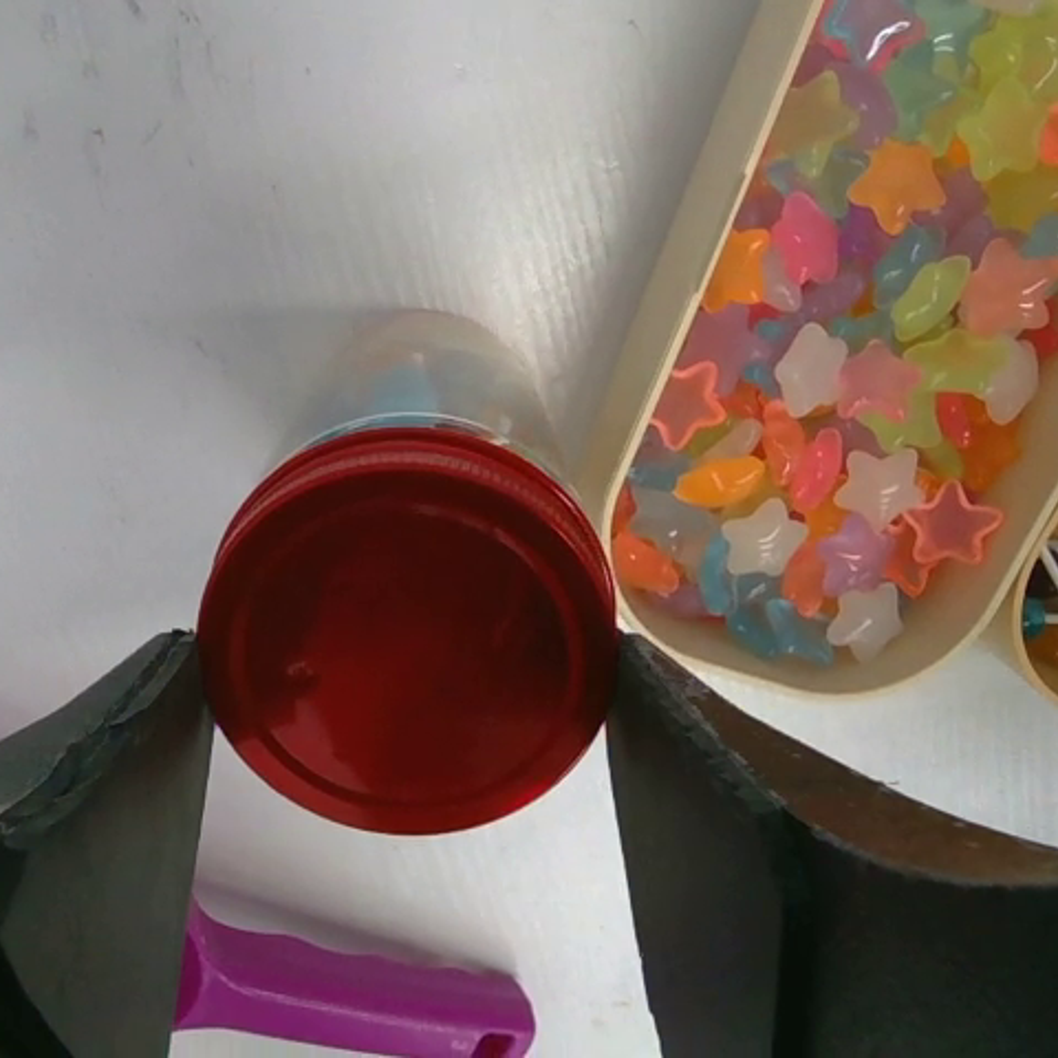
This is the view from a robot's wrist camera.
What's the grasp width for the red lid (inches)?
roughly 2.4 inches
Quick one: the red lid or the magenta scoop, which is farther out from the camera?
the magenta scoop
